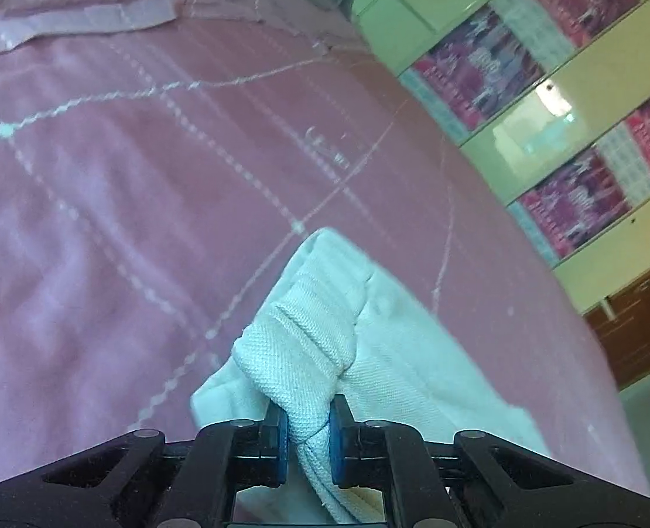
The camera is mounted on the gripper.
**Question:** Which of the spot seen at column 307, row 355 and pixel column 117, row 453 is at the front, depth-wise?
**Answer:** pixel column 117, row 453

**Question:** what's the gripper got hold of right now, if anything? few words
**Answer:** a pale, whitish-teal cloth

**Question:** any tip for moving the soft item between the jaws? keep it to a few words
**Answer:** keep a firm grip, lift slowly

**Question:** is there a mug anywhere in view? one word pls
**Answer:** No

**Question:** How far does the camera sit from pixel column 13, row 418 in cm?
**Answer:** 10.6

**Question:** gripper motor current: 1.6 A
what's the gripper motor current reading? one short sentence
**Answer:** The gripper motor current is 1.6 A.

